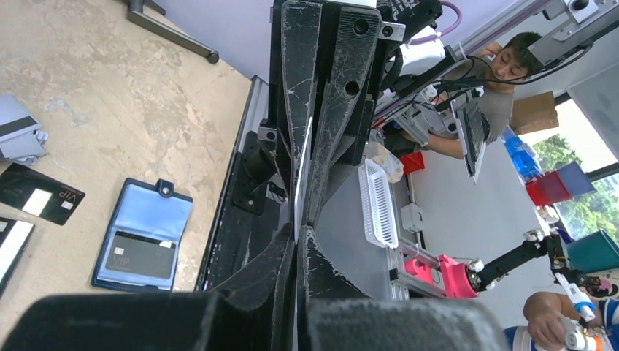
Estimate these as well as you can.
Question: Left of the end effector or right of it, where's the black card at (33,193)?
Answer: It's left for the black card at (33,193).

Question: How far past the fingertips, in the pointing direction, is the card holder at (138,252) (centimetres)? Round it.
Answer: Approximately 13 cm.

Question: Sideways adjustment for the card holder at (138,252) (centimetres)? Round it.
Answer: 24 cm to the left.

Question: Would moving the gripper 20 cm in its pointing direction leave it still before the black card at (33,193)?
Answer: No

